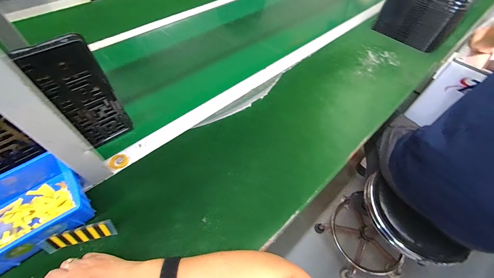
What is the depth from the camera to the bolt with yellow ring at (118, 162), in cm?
45.0
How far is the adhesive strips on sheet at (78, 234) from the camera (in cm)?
35.3
